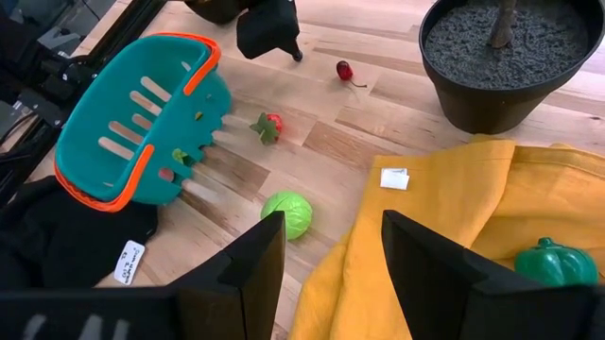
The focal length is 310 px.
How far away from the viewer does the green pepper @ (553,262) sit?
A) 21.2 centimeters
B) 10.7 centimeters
A) 21.2 centimeters
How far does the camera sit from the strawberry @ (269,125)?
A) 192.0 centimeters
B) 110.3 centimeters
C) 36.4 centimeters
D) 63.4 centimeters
C) 36.4 centimeters
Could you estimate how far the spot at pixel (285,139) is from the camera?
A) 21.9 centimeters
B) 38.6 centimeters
B) 38.6 centimeters
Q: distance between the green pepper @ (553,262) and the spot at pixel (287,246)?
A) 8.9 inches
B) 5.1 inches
A) 8.9 inches
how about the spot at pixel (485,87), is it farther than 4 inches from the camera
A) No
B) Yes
B) Yes
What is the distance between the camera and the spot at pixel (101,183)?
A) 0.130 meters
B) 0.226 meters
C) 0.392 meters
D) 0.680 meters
C) 0.392 meters
